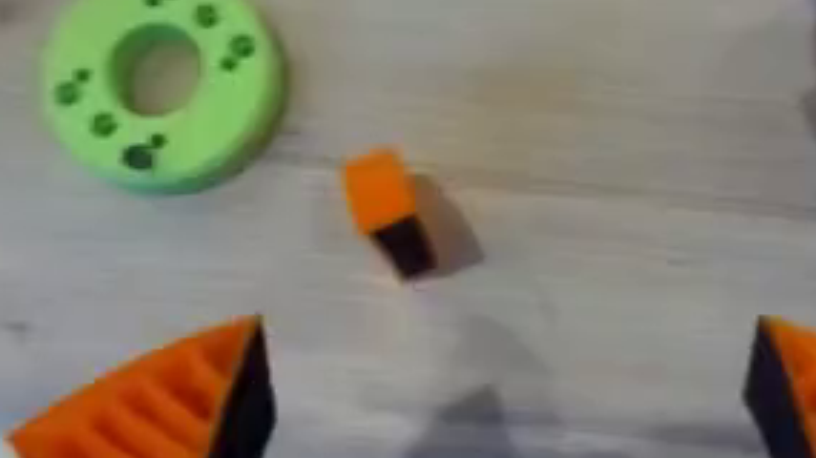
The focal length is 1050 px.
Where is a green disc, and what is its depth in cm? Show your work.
Pixel: (176, 150)
Endpoints: (82, 162), (244, 0)
Apparent span = sqrt((244 - 82)**2 + (162 - 0)**2) = 229 px
Physical span ~ 8.7 cm
Distance = focal length * physical span / apparent span = 1050 * 8.7 / 229 = 39.9 cm
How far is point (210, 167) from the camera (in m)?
0.395
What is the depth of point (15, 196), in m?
0.414
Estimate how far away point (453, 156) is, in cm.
41.1
